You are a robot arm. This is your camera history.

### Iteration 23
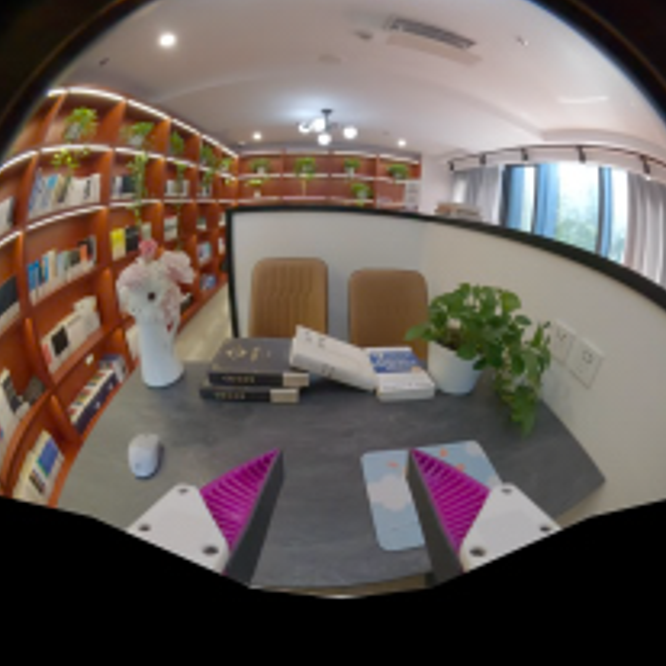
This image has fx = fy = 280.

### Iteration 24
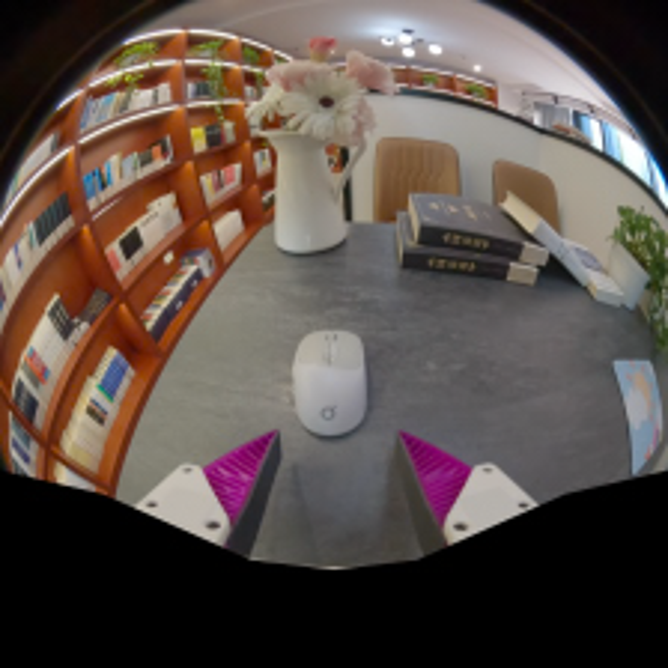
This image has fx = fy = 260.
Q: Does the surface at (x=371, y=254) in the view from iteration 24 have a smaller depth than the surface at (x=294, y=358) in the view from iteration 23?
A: yes
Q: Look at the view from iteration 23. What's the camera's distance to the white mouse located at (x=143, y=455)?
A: 38.9cm
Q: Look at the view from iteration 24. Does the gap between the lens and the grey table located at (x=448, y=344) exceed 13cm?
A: yes
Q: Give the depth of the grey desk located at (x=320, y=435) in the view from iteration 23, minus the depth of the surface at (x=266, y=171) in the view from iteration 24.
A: -174.6cm
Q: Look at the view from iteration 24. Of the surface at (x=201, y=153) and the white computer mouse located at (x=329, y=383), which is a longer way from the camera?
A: the surface at (x=201, y=153)
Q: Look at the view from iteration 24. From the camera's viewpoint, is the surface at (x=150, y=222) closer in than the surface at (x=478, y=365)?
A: no
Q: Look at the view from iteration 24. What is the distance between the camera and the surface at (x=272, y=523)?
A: 15.6cm
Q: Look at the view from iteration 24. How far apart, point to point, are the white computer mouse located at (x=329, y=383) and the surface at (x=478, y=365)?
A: 15.9cm
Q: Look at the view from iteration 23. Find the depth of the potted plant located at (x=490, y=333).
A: 50.8cm
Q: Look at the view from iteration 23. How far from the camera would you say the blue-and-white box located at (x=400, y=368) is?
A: 71.2cm
